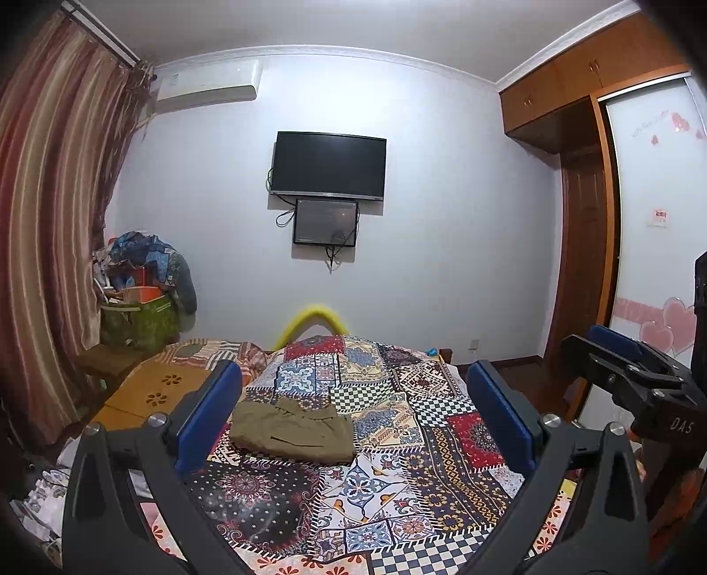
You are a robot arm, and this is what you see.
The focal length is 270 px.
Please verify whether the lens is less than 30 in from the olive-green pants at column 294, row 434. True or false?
True.
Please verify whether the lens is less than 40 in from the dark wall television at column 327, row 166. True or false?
False.
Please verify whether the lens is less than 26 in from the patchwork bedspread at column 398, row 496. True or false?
True.
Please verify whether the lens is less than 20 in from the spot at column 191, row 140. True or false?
False.
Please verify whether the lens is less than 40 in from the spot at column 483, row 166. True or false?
False.
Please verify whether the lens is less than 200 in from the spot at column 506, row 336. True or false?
True.
